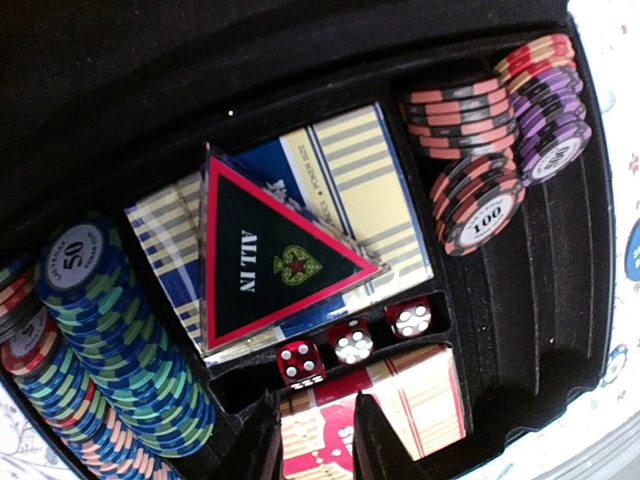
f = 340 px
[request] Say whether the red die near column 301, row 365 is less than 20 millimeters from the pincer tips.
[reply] No.
